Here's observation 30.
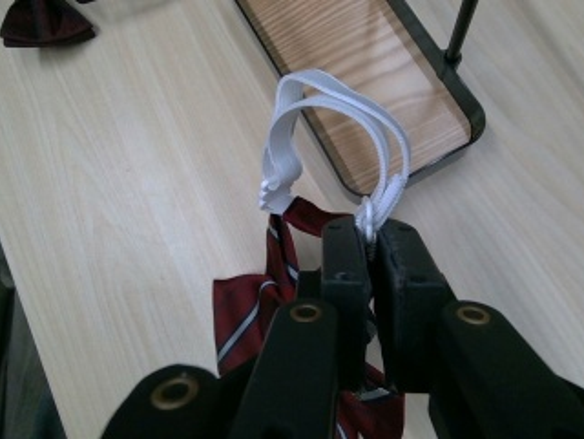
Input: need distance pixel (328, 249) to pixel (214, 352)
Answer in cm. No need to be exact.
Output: 20 centimetres
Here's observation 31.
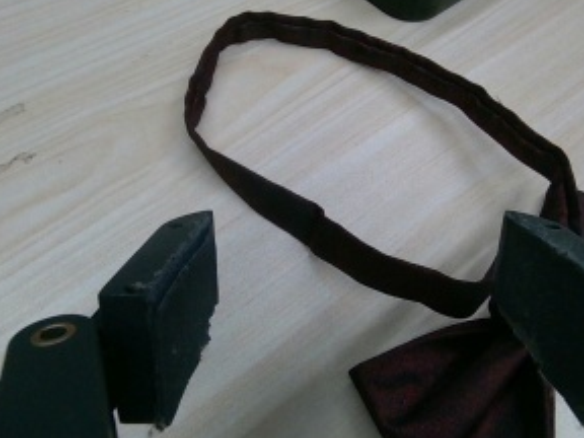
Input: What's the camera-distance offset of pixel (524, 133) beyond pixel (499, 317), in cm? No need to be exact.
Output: 3 centimetres
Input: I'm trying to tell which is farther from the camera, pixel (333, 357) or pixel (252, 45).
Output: pixel (252, 45)
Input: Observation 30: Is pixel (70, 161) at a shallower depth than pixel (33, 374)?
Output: yep
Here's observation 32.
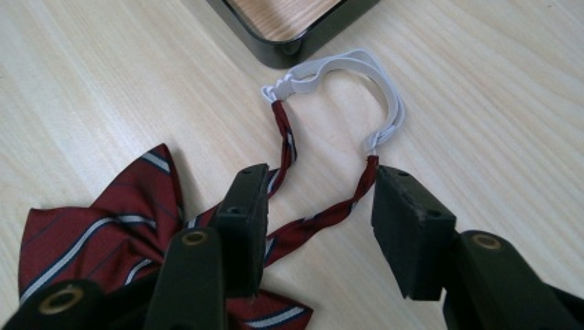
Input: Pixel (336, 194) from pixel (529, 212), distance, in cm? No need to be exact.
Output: 11 centimetres
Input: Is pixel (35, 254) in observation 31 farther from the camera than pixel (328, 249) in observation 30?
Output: yep
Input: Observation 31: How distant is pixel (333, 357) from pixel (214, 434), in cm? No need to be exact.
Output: 4 centimetres
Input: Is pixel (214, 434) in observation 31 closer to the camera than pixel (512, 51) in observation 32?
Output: yep
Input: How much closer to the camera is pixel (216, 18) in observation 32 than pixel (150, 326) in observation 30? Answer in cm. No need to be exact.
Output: 9 centimetres
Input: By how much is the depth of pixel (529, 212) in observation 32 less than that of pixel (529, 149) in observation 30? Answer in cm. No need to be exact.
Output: 9 centimetres
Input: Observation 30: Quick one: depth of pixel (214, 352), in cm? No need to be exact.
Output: 26 centimetres
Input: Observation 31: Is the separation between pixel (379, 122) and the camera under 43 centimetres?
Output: yep
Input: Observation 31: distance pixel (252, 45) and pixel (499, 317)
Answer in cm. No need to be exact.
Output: 16 centimetres
